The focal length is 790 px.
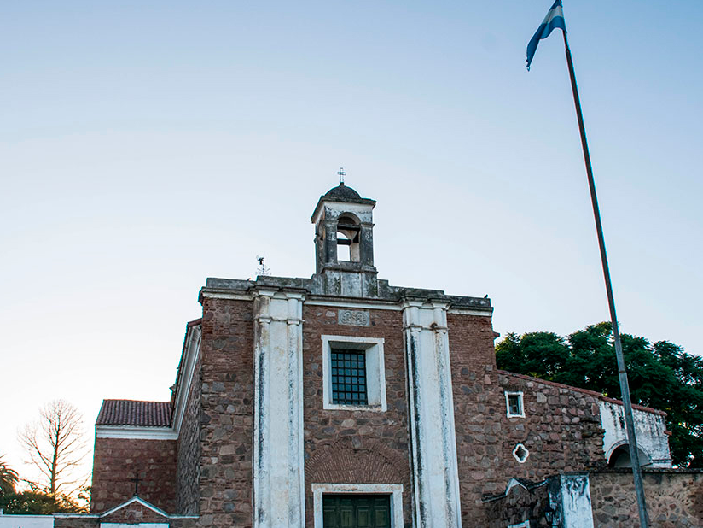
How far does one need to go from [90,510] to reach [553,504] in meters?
14.2

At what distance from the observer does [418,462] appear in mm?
19190

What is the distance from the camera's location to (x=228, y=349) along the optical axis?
1937cm

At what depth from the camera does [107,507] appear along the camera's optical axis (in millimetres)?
23318

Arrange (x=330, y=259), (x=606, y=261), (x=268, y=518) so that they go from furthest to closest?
(x=330, y=259)
(x=268, y=518)
(x=606, y=261)

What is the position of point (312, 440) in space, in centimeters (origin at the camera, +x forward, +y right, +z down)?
(1902, -94, 426)

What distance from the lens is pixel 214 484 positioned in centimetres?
1809

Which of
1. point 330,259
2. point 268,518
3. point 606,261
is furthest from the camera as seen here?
point 330,259

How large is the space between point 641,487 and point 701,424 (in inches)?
905

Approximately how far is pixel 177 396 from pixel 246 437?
23.0ft

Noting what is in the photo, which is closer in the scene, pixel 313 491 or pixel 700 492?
pixel 700 492

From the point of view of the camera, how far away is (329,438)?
62.8 ft

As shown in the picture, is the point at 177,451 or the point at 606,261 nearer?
the point at 606,261

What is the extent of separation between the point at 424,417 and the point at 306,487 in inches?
134

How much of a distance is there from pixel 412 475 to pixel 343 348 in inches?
146

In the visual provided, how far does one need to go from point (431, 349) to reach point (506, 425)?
286 cm

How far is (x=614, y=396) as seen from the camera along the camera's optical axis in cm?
3272

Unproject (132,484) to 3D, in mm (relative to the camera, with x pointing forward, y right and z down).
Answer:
(23853, -6598, 6665)

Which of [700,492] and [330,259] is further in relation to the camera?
[330,259]

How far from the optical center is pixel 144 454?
80.0 ft

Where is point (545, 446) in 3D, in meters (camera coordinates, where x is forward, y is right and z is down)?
(20.75, 5.16, 4.85)

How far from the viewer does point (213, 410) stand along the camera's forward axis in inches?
736

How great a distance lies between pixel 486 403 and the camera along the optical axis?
20.6 m
